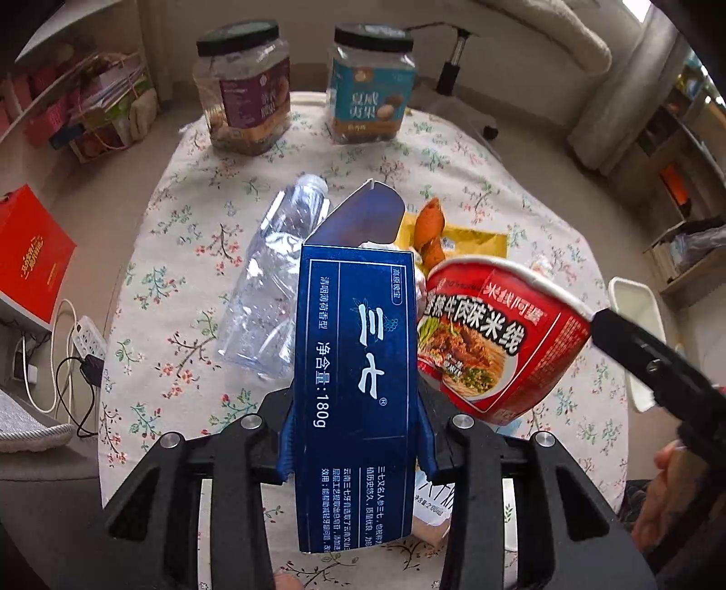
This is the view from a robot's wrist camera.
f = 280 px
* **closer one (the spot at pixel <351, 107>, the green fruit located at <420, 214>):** Not found.
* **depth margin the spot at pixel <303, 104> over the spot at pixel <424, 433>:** 11.1 inches.
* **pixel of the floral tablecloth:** <182, 254>
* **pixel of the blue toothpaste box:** <356, 363>
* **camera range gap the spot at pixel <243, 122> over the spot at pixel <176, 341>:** 2.1 inches.
